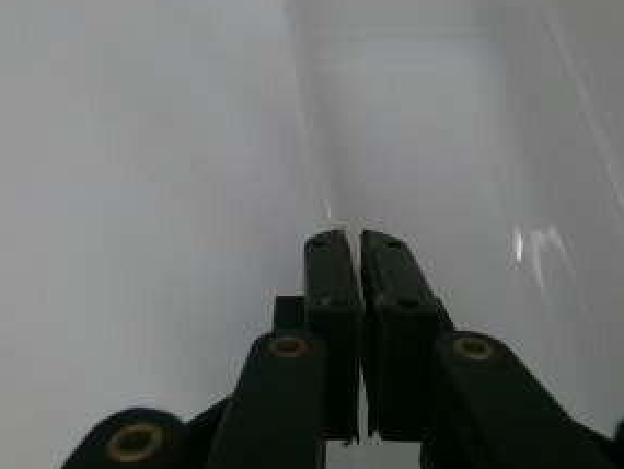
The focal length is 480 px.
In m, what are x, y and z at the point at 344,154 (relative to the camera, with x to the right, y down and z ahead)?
(0.009, -0.023, 0.138)

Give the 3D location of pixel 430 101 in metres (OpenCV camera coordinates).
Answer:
(0.038, -0.043, 0.154)

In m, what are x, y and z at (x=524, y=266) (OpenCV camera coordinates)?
(0.061, 0.009, 0.138)

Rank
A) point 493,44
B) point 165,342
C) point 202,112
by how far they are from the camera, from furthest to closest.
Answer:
point 493,44
point 202,112
point 165,342

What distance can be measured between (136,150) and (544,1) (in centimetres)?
15.6

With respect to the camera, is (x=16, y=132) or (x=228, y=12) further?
(x=228, y=12)

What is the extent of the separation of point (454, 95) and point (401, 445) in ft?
0.362

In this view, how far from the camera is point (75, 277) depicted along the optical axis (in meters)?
0.122

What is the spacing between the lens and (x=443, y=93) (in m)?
0.157

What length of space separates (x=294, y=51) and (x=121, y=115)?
2.25 inches

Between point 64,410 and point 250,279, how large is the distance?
0.055 metres

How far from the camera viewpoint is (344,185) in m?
0.134

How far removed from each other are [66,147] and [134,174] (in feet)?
0.068

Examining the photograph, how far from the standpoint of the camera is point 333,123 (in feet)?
0.475

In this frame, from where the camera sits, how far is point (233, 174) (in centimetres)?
13.6

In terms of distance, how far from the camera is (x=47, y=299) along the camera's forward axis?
120 millimetres

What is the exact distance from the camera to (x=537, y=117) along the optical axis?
0.164 metres

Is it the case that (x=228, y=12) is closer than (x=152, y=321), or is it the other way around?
(x=152, y=321)

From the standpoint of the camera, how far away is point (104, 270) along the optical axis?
124mm

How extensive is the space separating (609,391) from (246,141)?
124 mm

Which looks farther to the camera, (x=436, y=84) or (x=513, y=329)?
(x=436, y=84)

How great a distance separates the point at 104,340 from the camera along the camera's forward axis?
4.66 inches

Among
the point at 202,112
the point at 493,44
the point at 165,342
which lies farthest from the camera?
the point at 493,44
